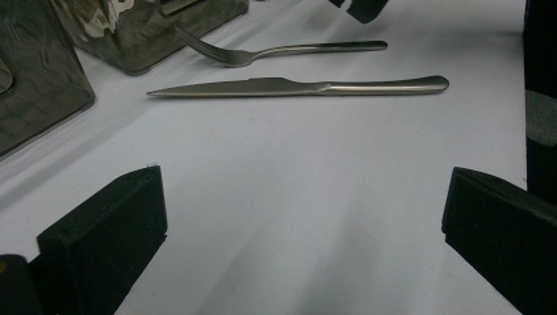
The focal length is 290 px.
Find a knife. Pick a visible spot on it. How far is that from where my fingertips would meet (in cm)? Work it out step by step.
Where the fingertips would meet: at (302, 176), depth ≈ 11.4 cm
Knife: at (260, 87), depth ≈ 21.2 cm
Forward = object depth - fingertip depth = 21.2 - 11.4 = 9.8 cm
Right of the fingertips ≈ -2.3 cm
Down from the fingertips ≈ -6.0 cm
Total distance = √(forward² + right² + down²) = √(9.8² + (-2.3)² + (-6.0)²) = 11.7 cm
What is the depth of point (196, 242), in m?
0.139
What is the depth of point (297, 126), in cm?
19.6
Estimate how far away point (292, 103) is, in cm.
21.0
